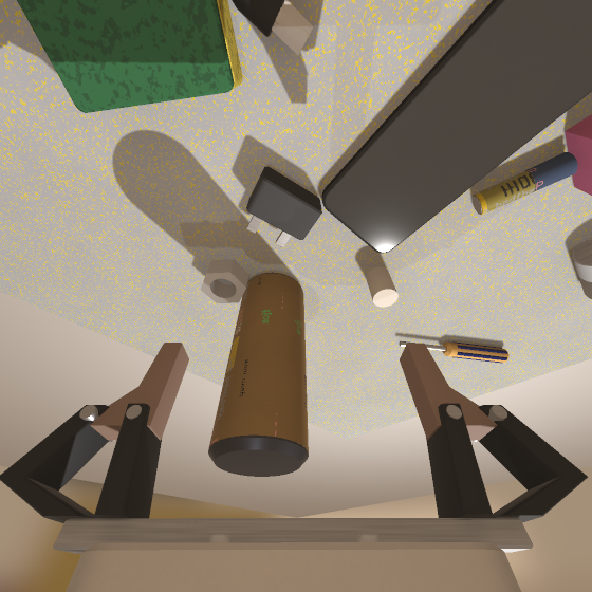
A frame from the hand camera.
As seen in the photo, which lies farther from the camera: the screwdriver seen at (469, 351) or the cap seen at (382, 287)?
The screwdriver.
How much distance separates the camera from the nut seen at (222, 289)? Roughly is fine.
226 millimeters.
In three-dimensional space, how far apart are the phone seen at (466, 116) and the battery seen at (525, 183)? Roughly is fine.
58 millimeters.
